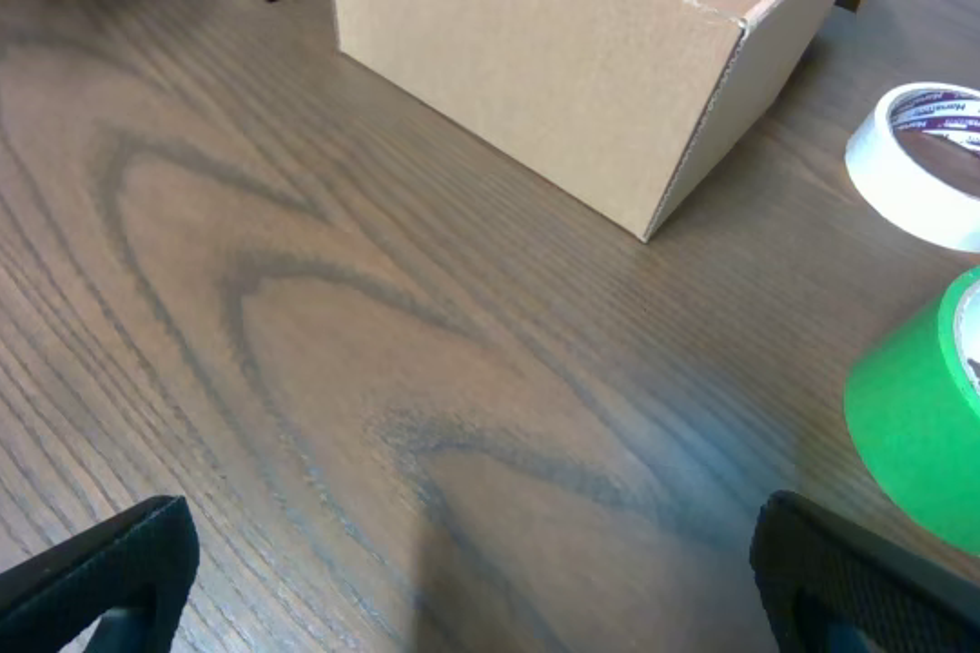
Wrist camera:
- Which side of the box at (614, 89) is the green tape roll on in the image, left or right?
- Right.
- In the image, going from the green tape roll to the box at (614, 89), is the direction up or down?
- Up.
